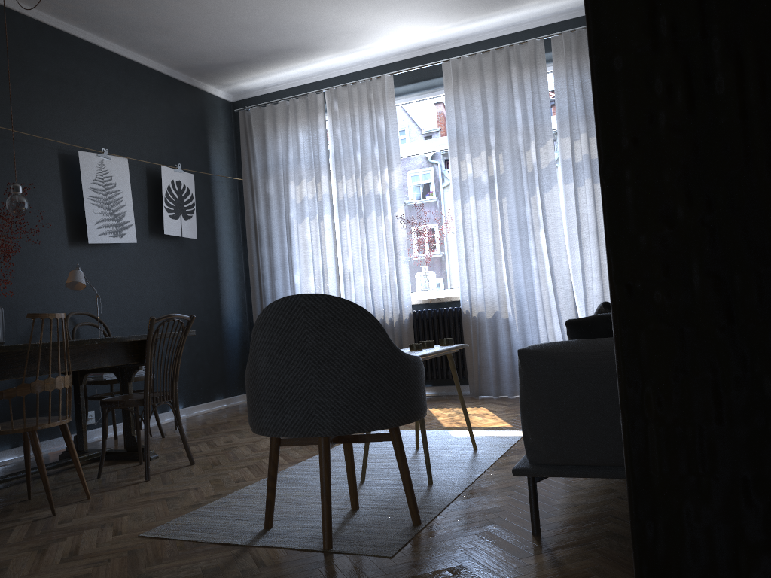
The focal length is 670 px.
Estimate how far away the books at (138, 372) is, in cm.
449.9
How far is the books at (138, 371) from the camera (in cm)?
449.4
